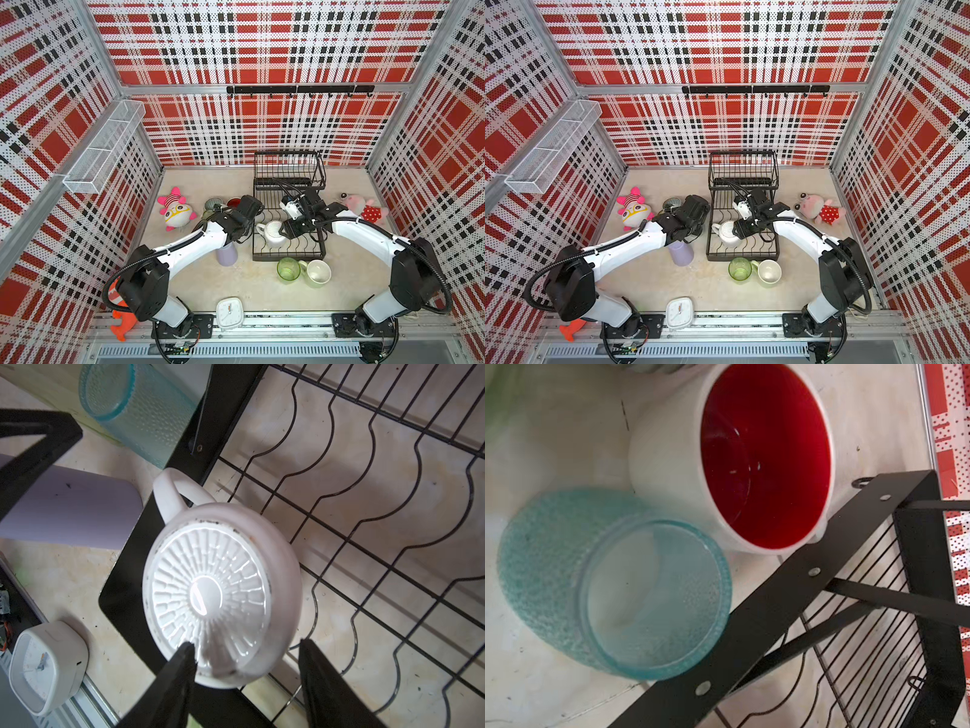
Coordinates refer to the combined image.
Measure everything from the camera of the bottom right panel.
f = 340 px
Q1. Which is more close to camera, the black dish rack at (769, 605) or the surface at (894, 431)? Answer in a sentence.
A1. Between the black dish rack at (769, 605) and the surface at (894, 431), the one that comes first in depth is the black dish rack at (769, 605).

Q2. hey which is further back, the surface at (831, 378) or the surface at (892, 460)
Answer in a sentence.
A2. From the camera's viewpoint, the farther of the surface at (831, 378) and the surface at (892, 460) is the surface at (892, 460).

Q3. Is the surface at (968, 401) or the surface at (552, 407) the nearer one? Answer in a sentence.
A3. In the depth comparison of the surface at (968, 401) and the surface at (552, 407), the closer one is the surface at (552, 407).

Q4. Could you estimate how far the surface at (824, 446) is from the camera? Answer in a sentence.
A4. The z-distance from the camera to the surface at (824, 446) is 179mm.

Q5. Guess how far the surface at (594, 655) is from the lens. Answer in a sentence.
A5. In this image, the depth of the surface at (594, 655) is roughly 107mm.

